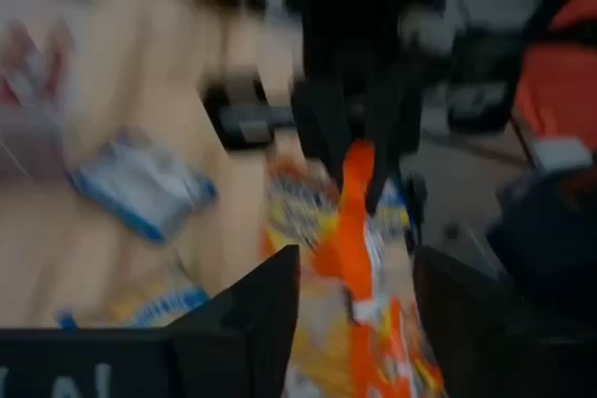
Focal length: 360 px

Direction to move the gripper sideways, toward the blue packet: left.
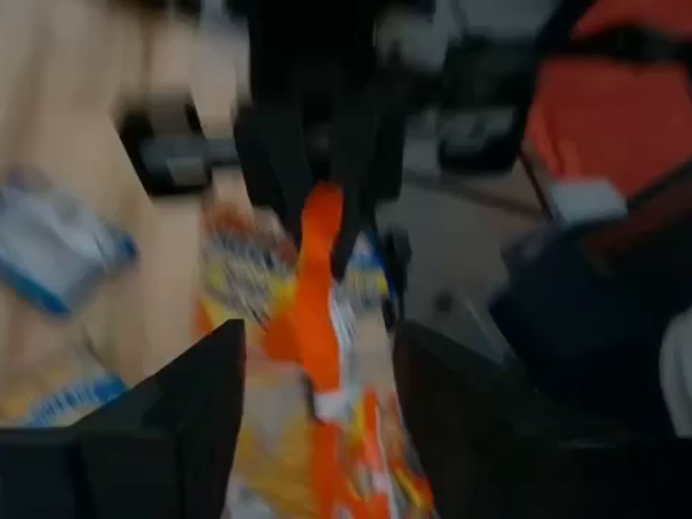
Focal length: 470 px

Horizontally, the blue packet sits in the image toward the left.
